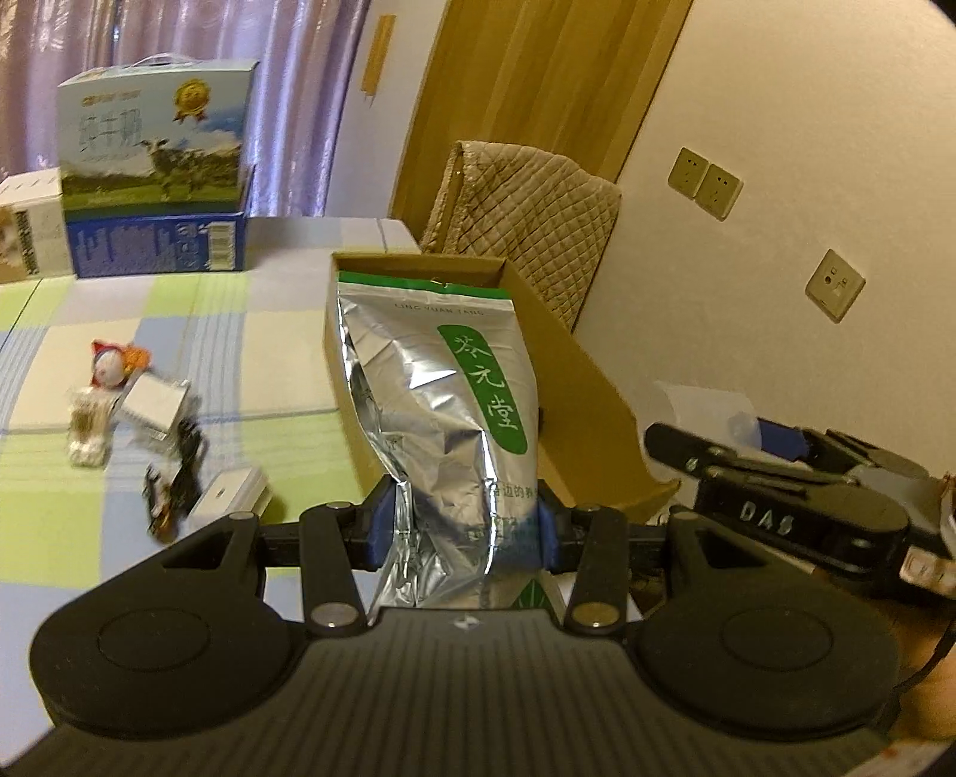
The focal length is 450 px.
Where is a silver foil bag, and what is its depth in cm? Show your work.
Location: (440, 376)
Opposite edges: (370, 442), (536, 432)
Size in the image = √((536 - 370)² + (442 - 432)²) = 166 px
True size ≈ 5.3 cm
Distance = focal length × true size / size in the image = 450 × 5.3 / 166 = 14.4 cm
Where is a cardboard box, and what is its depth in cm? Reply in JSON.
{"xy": [589, 443], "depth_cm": 42.5}
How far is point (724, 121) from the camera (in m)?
0.653
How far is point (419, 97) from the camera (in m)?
0.666
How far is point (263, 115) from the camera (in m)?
1.201
